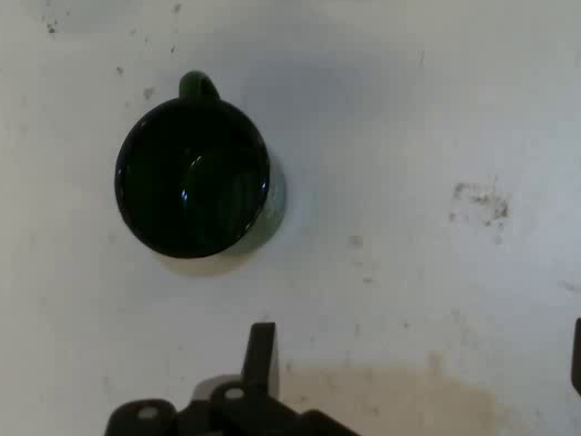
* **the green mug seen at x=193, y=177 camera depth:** 45 centimetres
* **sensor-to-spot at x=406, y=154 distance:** 42 centimetres
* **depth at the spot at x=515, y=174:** 41 centimetres
